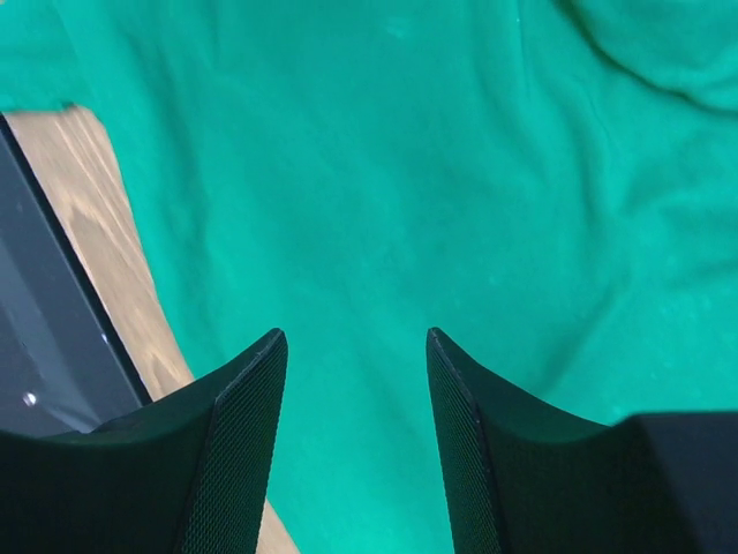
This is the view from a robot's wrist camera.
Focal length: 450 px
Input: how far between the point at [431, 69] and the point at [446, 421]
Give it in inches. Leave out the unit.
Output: 6.9
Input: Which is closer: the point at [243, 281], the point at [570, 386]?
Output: point at [570, 386]
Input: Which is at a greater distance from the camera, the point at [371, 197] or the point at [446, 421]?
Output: point at [371, 197]
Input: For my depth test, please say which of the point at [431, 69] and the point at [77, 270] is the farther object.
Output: point at [77, 270]
